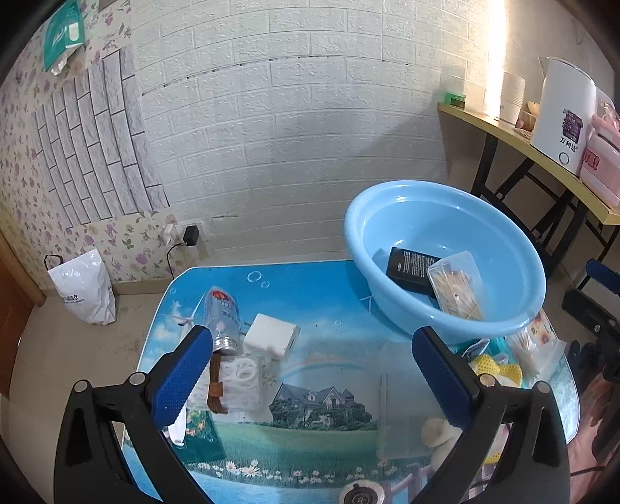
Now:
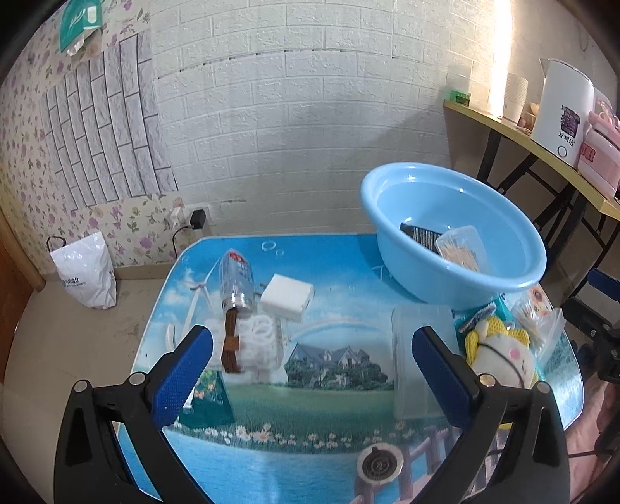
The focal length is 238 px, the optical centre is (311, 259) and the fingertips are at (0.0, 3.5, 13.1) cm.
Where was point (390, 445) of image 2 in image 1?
[371, 482]
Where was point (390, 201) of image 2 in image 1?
[378, 226]
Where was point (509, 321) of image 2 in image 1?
[503, 353]
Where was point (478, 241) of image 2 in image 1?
[474, 267]
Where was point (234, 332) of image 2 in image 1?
[218, 376]
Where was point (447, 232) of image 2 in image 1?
[440, 258]
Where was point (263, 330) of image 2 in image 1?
[247, 372]
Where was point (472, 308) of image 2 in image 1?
[464, 342]
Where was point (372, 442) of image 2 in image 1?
[354, 478]
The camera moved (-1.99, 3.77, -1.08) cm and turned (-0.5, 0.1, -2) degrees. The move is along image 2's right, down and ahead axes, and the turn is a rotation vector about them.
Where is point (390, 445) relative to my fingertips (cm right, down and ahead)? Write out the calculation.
Match in image 1: (371, 482)
Lens distortion: too large to triangulate
Depth by eye ≈ 14.0 cm
Right of the camera ≈ 6.3 cm
Down from the camera ≈ 15.0 cm
From the fingertips = (right, down, depth) − fingertips = (6.3, 15.0, 14.0) − (0.0, 3.5, 13.1) = (6.3, 11.5, 0.9) cm
If I closed now, would that point be between the fingertips? no
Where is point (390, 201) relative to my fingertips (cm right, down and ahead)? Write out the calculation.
Match in image 1: (378, 226)
Lens distortion: too large to triangulate
Depth by eye ≈ 31.6 cm
Right of the camera ≈ 11.2 cm
Down from the camera ≈ -8.2 cm
From the fingertips = (right, down, depth) − fingertips = (11.2, -8.2, 31.6) − (0.0, 3.5, 13.1) = (11.2, -11.7, 18.5) cm
If I closed now, would that point be between the fingertips? no
